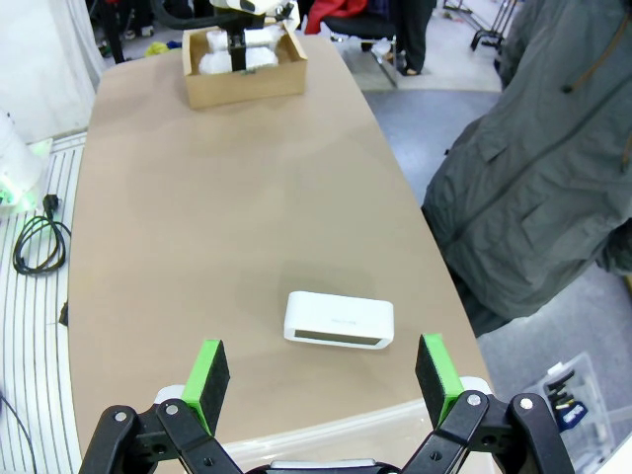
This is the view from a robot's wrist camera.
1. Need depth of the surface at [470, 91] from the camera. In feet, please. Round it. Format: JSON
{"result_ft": 8}
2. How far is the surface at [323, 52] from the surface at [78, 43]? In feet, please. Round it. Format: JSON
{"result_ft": 5}
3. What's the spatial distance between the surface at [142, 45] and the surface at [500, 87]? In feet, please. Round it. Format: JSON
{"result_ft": 9}
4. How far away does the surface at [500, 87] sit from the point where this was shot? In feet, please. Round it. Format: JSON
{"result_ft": 8}
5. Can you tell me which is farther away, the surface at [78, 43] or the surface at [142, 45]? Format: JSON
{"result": "surface at [142, 45]"}
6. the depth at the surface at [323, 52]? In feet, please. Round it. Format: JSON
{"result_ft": 3}
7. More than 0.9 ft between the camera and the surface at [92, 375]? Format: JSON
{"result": true}
